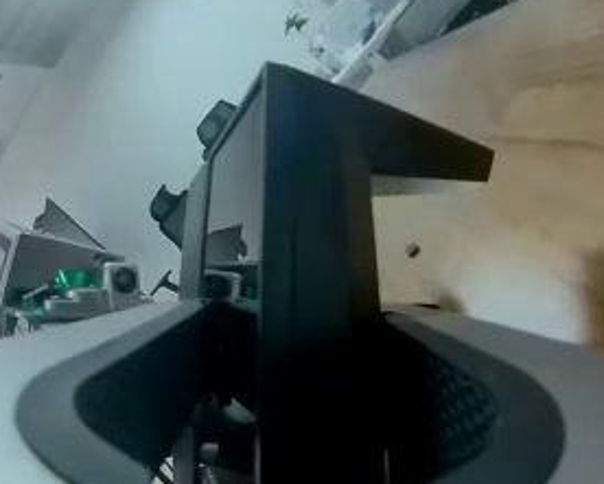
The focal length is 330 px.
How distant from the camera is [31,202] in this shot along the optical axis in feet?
8.465

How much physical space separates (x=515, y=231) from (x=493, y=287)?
3.4 cm

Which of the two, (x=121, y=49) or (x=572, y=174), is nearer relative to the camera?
(x=572, y=174)

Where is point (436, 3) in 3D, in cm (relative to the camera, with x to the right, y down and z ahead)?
(87.6, -141.4, 159.9)

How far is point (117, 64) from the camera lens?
2.151 metres

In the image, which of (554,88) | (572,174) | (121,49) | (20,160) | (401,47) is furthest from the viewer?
(20,160)

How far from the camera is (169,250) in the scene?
2787mm

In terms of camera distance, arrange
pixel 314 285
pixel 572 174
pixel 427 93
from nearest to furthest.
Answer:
1. pixel 314 285
2. pixel 572 174
3. pixel 427 93

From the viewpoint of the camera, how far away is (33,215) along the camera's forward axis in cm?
262.7

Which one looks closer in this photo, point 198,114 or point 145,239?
point 198,114

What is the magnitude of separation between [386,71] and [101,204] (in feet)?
9.013

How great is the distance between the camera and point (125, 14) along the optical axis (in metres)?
1.985

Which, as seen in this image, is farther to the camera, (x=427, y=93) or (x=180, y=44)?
(x=180, y=44)

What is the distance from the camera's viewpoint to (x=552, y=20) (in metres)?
0.212

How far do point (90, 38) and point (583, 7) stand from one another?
308.7 cm

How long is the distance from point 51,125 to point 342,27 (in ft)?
8.612

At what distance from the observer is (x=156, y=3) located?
1963 millimetres

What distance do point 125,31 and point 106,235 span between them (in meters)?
1.775

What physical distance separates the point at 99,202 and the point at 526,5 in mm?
3089

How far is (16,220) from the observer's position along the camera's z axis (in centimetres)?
263.9

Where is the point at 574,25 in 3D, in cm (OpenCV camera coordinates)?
(22.8, -15.5, 18.4)

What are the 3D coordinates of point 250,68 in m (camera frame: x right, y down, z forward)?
(-0.391, -1.287, 2.221)

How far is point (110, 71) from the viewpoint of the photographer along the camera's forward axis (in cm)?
217.0
